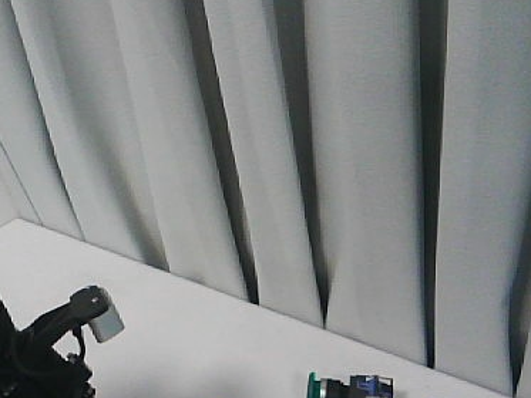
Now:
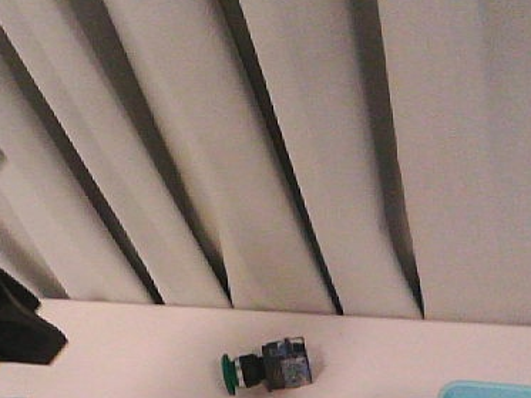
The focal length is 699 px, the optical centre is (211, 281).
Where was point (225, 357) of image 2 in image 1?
[313, 375]
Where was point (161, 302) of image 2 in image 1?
[256, 302]
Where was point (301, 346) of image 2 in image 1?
[388, 387]
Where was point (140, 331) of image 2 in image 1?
[231, 323]
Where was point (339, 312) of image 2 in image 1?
[430, 364]
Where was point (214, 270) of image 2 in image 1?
[318, 287]
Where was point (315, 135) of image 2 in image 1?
[473, 199]
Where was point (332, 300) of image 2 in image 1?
[427, 352]
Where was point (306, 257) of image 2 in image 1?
[417, 305]
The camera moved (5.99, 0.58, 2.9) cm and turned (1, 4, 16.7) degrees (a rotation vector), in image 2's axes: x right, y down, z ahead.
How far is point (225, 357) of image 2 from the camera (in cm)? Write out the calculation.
In image 1: (313, 375)
Lens distortion: small
Corrected for the turn = (313, 375) rotated by (-1, -4, -16.7) degrees = (289, 360)
Disparity in x = 289 - 225 = 64 px
Pixels from centre = 289 - 211 = 78 px
Depth = (focal length * move right - pixels from centre * move ahead) / disparity = (699 * 5.99 - 78 * 2.9) / 64 = (4187.01 - 226.2) / 64 = 3960.81 / 64 = 61.9 cm
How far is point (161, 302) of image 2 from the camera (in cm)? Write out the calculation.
In image 1: (256, 302)
Lens distortion: small
Corrected for the turn = (256, 302) rotated by (-1, -4, -16.7) degrees = (214, 307)
Disparity in x = 214 - 161 = 53 px
Pixels from centre = 214 - 211 = 3 px
Depth = (focal length * move right - pixels from centre * move ahead) / disparity = (699 * 5.99 - 3 * 2.9) / 53 = (4187.01 - 8.7) / 53 = 4178.31 / 53 = 78.8 cm
